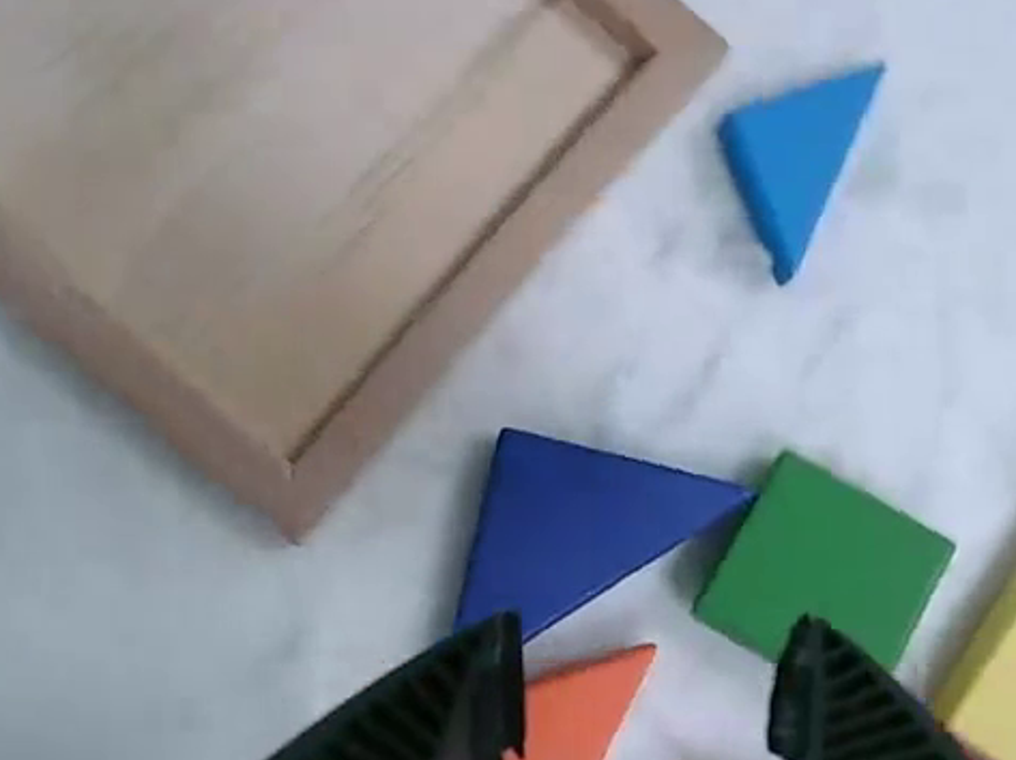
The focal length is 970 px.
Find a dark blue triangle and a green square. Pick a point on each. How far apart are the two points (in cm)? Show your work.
Dark blue triangle: pixel (568, 524), depth ≈ 17.2 cm
Green square: pixel (825, 557), depth ≈ 17.7 cm
Offset in the image plane ≈ 4.7 cm
Depth offset = 17.7 - 17.2 = 0.5 cm
Straight-line distance = √(offset in the image plane² + depth offset²) = √(4.7² + 0.5²) = 4.7 cm
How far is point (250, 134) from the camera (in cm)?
18.5
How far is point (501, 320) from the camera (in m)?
0.19
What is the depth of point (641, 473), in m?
0.17
